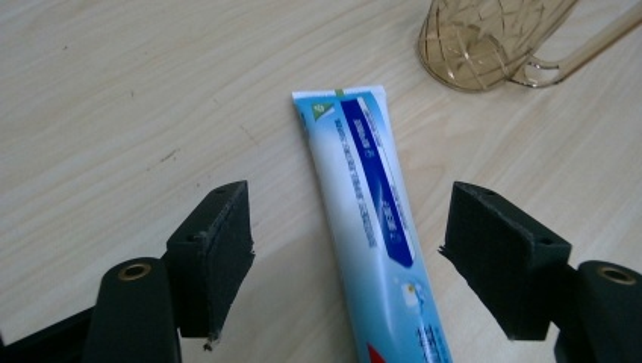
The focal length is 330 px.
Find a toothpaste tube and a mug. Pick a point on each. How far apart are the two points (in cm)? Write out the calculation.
Toothpaste tube: at (397, 330), depth ≈ 13.1 cm
Mug: at (482, 35), depth ≈ 19.6 cm
Difference across the image ≈ 16.2 cm
Depth difference = 19.6 - 13.1 = 6.5 cm
Total distance = √(difference across the image² + depth difference²) = √(16.2² + 6.5²) = 17.5 cm
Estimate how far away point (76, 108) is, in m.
0.199
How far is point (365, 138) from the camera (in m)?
0.181
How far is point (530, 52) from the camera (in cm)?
20.0
